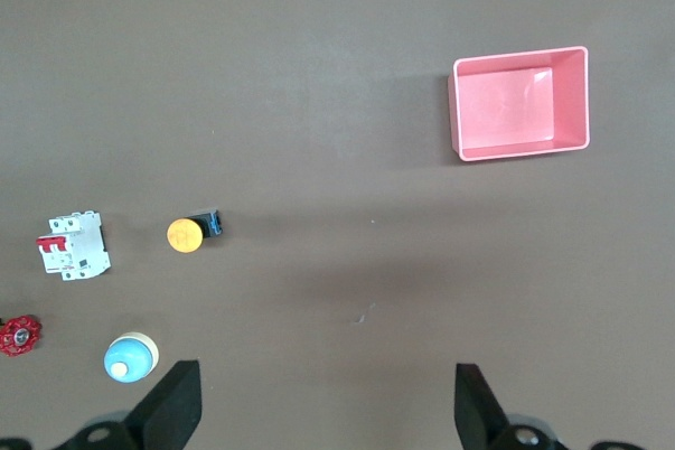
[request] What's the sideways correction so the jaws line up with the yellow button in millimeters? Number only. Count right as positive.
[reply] -184
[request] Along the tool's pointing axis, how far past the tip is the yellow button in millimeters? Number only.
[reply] 327
